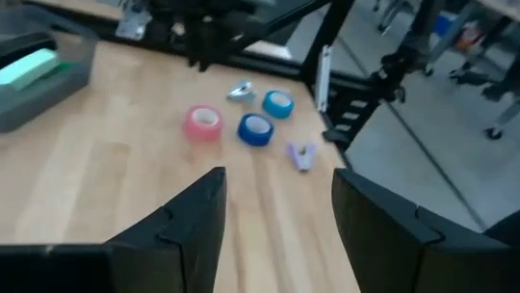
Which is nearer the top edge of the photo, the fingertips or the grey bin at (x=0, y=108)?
the grey bin at (x=0, y=108)
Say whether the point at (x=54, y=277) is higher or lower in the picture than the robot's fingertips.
lower
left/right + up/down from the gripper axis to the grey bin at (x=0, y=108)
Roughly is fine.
left by 32 centimeters / down by 6 centimeters
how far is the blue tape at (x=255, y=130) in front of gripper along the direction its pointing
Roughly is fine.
~40 centimeters
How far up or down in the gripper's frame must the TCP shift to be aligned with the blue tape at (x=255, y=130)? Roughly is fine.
down by 14 centimeters
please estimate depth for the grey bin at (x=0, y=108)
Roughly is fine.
~38 centimeters
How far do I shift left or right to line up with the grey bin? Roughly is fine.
left by 32 centimeters
